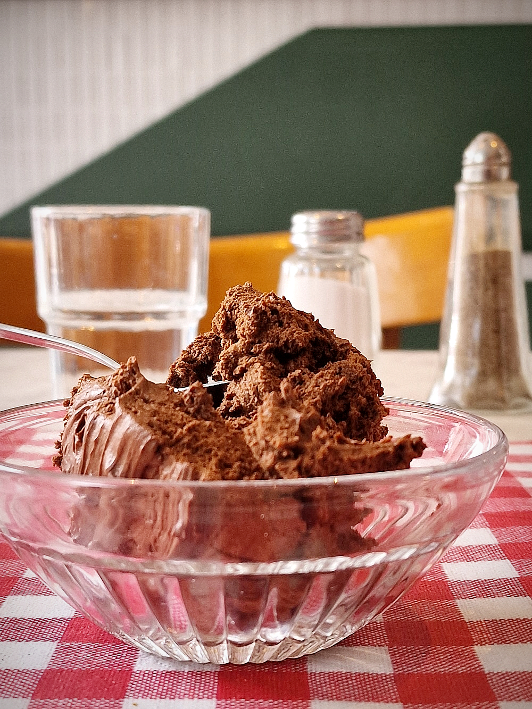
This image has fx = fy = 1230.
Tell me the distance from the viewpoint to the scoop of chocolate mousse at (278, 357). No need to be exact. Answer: 0.35 m
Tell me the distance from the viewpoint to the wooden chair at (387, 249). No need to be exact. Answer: 0.86 m
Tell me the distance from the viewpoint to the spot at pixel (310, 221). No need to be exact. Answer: 0.54 m
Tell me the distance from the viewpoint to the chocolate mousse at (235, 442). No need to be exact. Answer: 0.32 m
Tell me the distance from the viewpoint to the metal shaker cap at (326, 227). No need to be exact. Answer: 0.54 m
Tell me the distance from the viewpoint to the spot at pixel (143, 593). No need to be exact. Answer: 0.31 m
